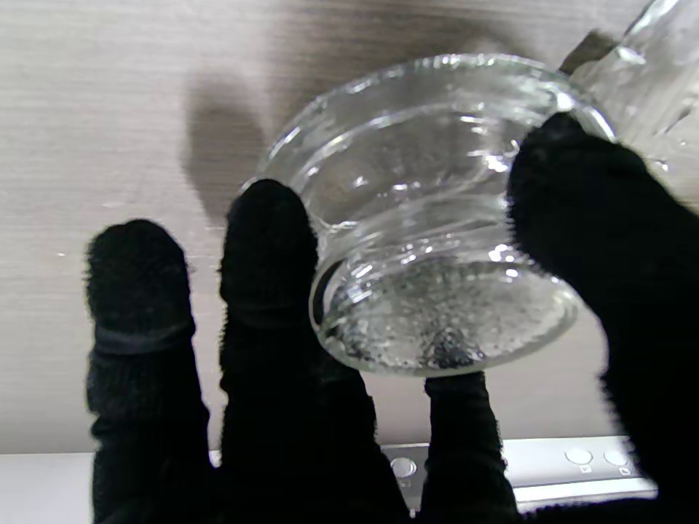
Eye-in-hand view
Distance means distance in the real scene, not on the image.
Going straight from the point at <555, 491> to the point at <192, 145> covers 492 mm.
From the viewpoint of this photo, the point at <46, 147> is 99 mm away.
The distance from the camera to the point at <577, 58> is 91 mm.
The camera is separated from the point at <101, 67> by 84 mm.
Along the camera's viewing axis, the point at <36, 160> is 102 mm out.
